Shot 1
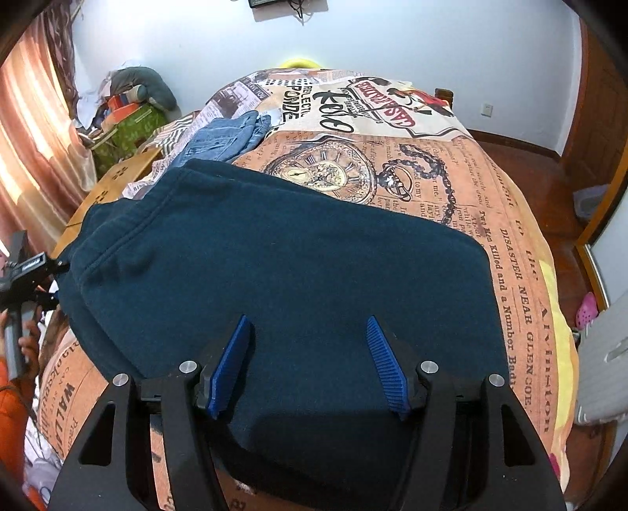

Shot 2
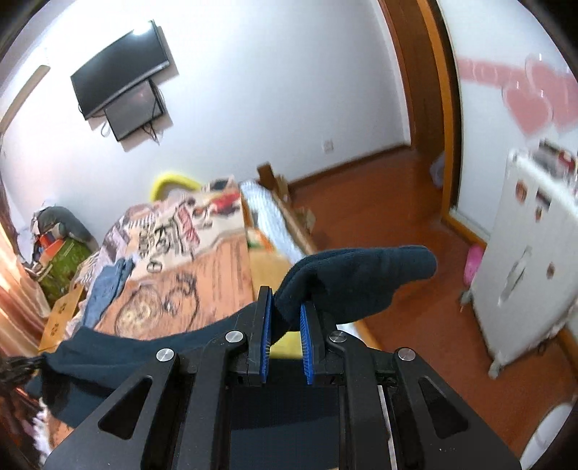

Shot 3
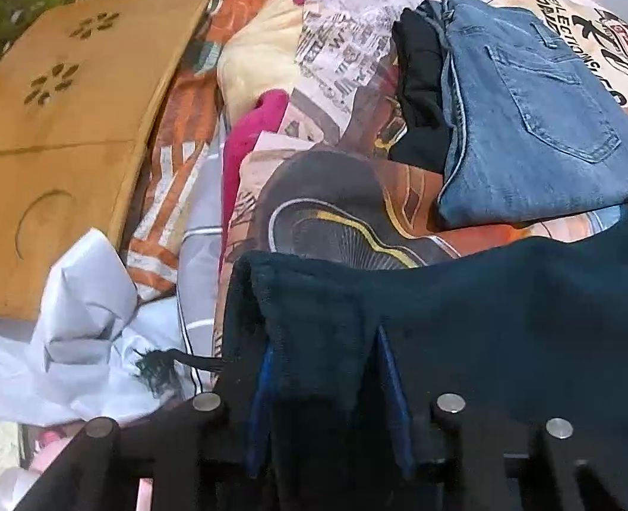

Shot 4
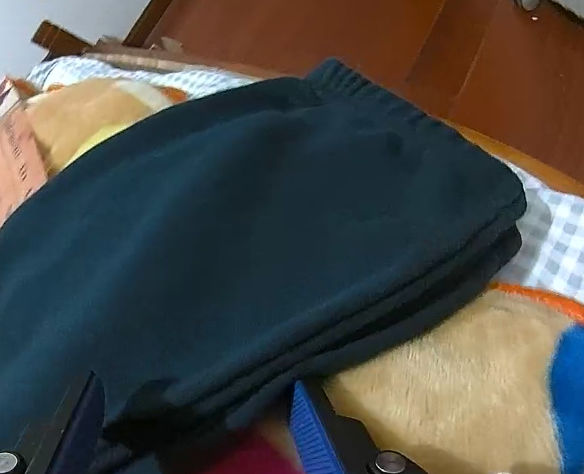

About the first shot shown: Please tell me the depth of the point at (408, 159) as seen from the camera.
Around 27.5 centimeters
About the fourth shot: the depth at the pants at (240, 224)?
Around 14.5 centimeters
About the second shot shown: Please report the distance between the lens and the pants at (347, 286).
Around 10.9 centimeters
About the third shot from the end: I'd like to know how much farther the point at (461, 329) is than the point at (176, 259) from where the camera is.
Around 7.9 centimeters
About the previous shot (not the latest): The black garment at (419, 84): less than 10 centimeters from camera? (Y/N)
N
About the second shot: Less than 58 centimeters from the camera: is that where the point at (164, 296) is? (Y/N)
Y
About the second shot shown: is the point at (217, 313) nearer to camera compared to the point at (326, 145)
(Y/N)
Y
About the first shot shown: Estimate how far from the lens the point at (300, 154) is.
Around 30.0 centimeters
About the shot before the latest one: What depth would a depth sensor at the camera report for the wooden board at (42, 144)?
Around 27.4 centimeters
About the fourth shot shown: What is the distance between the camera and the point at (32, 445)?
Around 6.8 centimeters
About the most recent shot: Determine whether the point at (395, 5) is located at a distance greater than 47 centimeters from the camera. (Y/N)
Y
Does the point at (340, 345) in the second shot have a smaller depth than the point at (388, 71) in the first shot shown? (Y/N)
Y
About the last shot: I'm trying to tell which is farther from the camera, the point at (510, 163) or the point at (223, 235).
The point at (510, 163)
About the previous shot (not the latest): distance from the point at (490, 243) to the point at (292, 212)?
Around 12.5 centimeters
